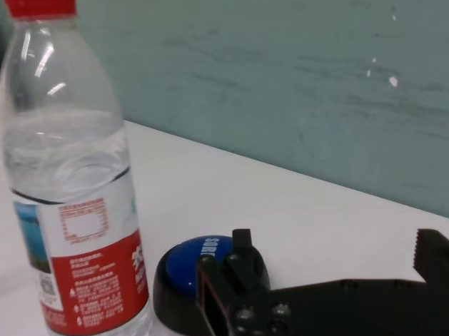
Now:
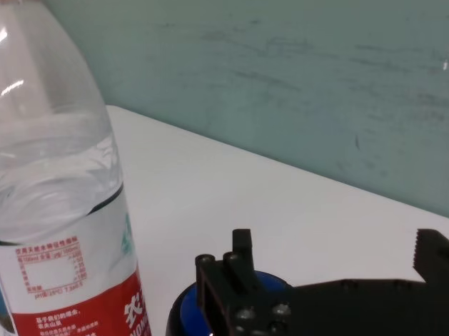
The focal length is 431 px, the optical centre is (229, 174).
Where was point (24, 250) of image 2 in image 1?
[65, 207]
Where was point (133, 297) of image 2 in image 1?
[137, 247]
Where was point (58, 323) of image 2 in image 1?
[86, 263]
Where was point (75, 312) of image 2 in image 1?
[99, 254]
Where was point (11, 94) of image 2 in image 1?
[57, 94]
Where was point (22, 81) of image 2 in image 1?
[64, 84]
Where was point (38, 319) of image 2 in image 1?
[71, 260]
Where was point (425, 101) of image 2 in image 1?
[353, 102]
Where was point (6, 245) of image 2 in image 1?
[51, 204]
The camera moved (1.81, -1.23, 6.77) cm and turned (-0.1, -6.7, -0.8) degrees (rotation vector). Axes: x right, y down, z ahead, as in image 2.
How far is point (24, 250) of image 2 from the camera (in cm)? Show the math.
Match in image 1: (65, 207)
Lens distortion: small
Corrected for the turn = (65, 207) rotated by (0.1, 6.7, 0.8) degrees = (120, 203)
Disparity in x = 120 − 24 = 96 px
Pixels from centre = 120 − 229 = -109 px
Depth = (focal length × move right − pixels from centre × move ahead) / disparity = (431 × 1.81 − (-109) × 6.77) / 96 = (780.11 − (-737.93)) / 96 = 1518.04 / 96 = 15.8 cm
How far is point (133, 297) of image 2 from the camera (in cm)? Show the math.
Match in image 1: (137, 247)
Lens distortion: small
Corrected for the turn = (137, 247) rotated by (0.1, 6.7, 0.8) degrees = (188, 244)
Disparity in x = 188 − 133 = 55 px
Pixels from centre = 188 − 229 = -41 px
Depth = (focal length × move right − pixels from centre × move ahead) / disparity = (431 × 1.81 − (-41) × 6.77) / 55 = (780.11 − (-277.57)) / 55 = 1057.68 / 55 = 19.2 cm
